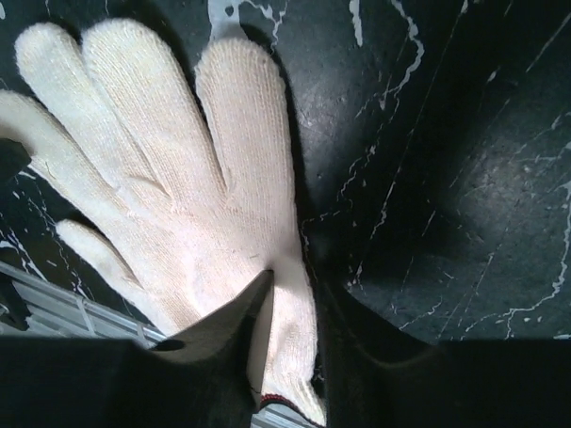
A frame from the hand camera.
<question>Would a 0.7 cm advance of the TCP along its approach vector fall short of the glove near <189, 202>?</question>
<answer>Yes.</answer>
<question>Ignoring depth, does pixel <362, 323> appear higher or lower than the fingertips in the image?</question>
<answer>Lower.</answer>
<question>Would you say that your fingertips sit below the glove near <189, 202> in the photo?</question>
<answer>Yes.</answer>
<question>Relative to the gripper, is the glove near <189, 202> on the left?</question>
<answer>Yes.</answer>
